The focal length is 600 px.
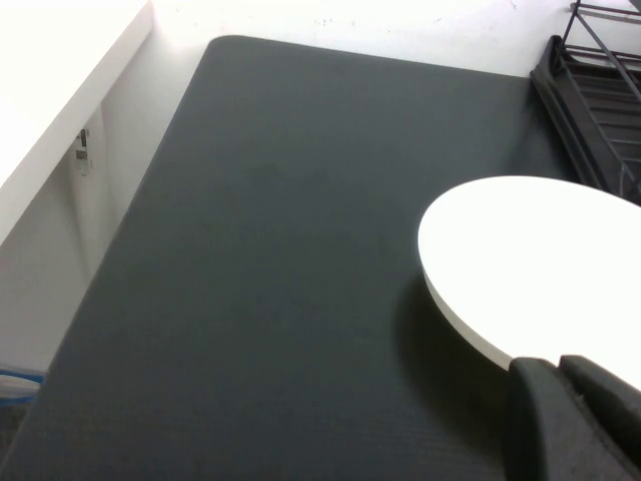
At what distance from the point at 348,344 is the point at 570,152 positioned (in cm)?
29.4

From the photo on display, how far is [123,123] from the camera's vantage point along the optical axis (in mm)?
693

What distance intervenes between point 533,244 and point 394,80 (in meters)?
0.285

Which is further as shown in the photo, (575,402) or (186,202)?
(186,202)

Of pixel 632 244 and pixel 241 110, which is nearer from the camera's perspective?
pixel 632 244

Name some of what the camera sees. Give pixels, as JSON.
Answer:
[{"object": "small tag", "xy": [82, 148]}]

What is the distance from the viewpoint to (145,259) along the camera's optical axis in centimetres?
37.8

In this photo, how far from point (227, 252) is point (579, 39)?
0.463m

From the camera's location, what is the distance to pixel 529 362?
0.107 meters

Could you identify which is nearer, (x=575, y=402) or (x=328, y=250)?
(x=575, y=402)

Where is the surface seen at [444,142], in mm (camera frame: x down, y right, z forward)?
(-92, 111, 529)

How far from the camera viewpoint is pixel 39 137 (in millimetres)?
426

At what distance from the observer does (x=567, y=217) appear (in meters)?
0.395

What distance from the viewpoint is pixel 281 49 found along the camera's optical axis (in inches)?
25.03

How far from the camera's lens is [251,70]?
1.932ft

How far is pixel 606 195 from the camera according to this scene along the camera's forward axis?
0.404m

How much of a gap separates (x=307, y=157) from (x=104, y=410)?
26.2cm

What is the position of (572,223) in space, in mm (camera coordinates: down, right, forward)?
(-16, 165, 393)
